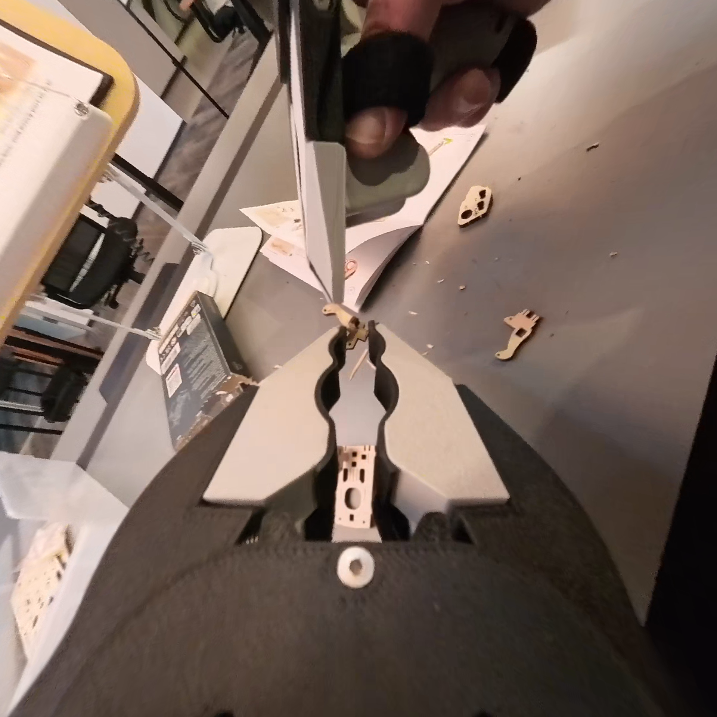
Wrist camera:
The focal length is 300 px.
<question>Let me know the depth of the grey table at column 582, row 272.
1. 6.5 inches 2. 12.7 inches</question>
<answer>1</answer>
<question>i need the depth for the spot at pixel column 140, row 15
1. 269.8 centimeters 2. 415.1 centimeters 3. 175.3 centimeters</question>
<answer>2</answer>
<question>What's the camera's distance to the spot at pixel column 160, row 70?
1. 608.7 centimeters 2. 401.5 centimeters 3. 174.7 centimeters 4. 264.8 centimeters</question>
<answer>2</answer>
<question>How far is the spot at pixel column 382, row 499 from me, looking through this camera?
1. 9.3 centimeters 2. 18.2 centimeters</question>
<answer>2</answer>
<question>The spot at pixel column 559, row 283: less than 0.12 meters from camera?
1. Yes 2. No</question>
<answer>2</answer>
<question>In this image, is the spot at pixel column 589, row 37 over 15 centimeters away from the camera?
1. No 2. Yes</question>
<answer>2</answer>
